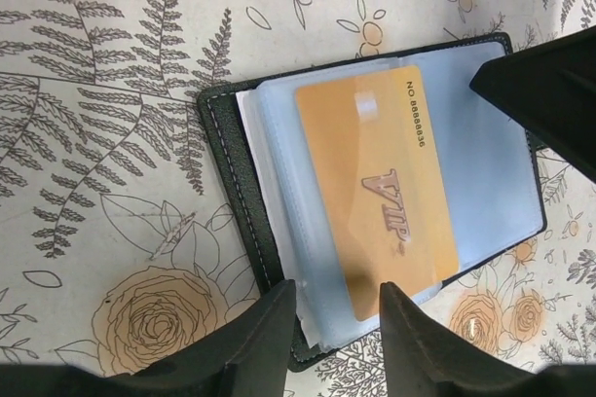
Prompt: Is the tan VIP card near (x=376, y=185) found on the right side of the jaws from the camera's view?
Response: Yes.

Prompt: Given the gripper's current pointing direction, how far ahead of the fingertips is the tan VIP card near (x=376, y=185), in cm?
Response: 3.2

